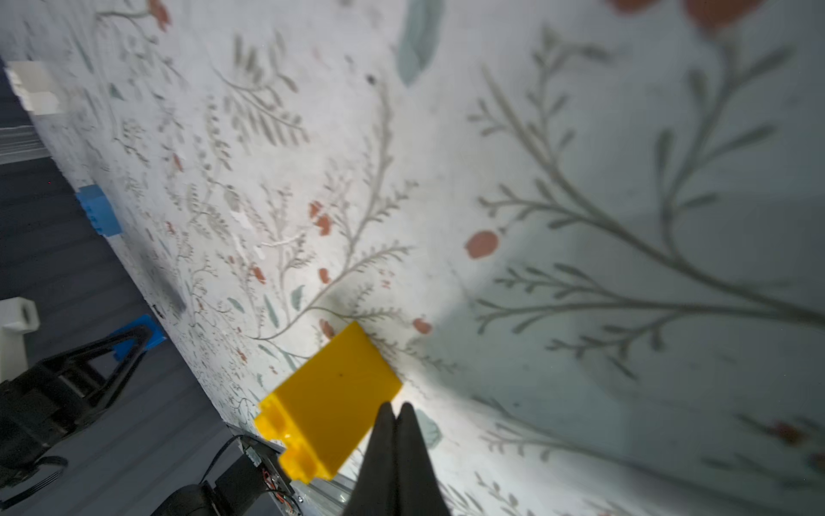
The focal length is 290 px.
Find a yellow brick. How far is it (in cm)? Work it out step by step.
Position in the image: (330, 398)
Edge pixels: (296, 370), (360, 442)
Size in the image = √((360 - 296)² + (442 - 370)²) = 96 px
Real size ≈ 3.1 cm
Distance = focal length × real size / size in the image = 290 × 3.1 / 96 = 9.4 cm
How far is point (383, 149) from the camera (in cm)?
7.4
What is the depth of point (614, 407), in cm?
6.4
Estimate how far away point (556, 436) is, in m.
0.077
